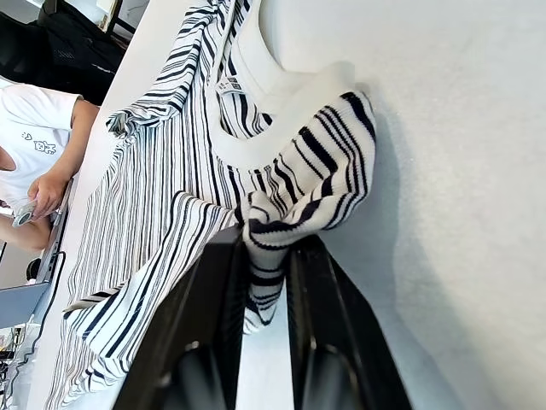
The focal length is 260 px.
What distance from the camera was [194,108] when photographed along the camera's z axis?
227 mm

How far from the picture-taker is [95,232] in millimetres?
370

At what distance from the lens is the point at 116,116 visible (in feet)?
1.212

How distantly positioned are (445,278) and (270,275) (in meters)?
0.053

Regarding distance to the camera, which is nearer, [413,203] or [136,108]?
[413,203]

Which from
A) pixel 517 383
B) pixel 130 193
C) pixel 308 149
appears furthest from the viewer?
pixel 130 193

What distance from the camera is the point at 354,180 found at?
0.276 feet

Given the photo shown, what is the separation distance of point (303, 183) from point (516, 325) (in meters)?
0.075

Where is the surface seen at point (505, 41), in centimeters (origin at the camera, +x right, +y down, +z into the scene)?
(7.5, -5.7, 8.2)

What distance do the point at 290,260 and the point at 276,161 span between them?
0.229 ft

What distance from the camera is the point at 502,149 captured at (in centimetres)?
7.5

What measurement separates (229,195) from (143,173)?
0.555 feet

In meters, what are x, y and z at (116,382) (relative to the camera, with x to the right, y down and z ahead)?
(-0.112, 0.115, 0.182)

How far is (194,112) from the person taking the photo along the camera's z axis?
227 millimetres

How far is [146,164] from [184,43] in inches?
5.43

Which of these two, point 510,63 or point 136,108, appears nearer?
point 510,63

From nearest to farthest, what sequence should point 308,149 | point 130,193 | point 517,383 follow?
point 517,383
point 308,149
point 130,193

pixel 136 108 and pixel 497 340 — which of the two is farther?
pixel 136 108

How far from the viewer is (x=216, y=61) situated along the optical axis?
0.226m

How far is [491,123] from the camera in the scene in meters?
0.078

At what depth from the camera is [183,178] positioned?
209 mm

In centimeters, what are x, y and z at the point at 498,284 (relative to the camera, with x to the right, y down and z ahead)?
(6.2, 1.8, 7.1)
